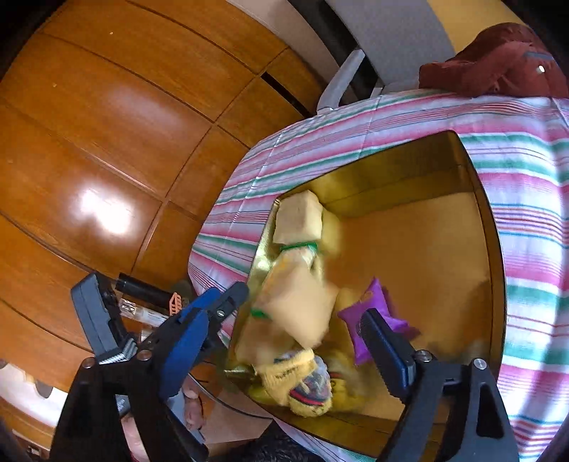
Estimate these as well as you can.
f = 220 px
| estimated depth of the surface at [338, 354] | 0.20 metres |
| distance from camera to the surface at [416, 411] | 0.04 metres |
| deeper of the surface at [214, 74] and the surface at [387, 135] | the surface at [214, 74] |
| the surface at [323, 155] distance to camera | 0.38 metres |
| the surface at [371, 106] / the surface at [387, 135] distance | 0.12 metres |
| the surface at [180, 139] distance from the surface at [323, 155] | 0.66 metres |
